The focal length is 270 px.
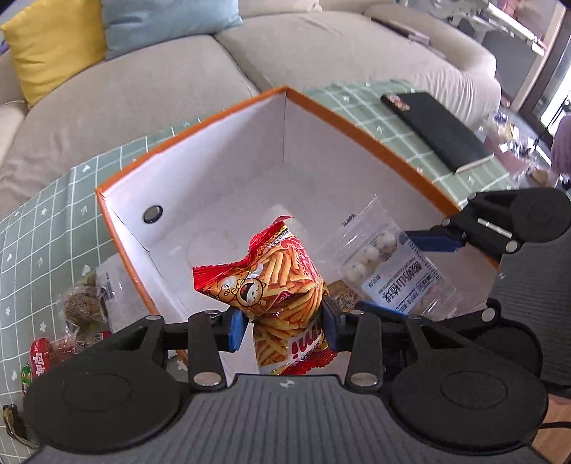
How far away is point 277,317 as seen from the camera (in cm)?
11.9

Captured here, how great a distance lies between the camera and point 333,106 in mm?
412

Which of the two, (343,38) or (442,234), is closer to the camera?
(442,234)

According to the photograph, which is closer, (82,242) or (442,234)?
(442,234)

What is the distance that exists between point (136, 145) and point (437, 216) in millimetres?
424

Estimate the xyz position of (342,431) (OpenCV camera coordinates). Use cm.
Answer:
(1.2, 4.0, 4.4)

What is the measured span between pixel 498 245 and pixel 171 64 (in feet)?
2.20

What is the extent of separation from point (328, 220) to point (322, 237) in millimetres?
24

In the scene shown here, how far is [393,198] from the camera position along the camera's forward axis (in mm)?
231

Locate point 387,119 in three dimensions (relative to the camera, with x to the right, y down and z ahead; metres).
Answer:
(0.173, -0.208, 0.404)

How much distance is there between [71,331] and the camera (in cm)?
19.7

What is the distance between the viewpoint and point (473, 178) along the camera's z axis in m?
0.35

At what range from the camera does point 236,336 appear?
0.10m

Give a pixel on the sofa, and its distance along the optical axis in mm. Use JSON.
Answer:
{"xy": [150, 93], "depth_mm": 426}

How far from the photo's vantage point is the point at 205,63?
48.4 cm

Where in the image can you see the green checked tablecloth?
(43, 228)

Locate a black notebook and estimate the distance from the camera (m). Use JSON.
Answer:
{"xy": [435, 132], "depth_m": 0.381}

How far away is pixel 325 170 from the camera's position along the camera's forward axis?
28.8 cm

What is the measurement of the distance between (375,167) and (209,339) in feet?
0.67

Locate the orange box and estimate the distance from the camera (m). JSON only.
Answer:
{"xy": [375, 146], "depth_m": 0.211}

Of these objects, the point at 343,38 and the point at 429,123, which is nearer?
the point at 429,123
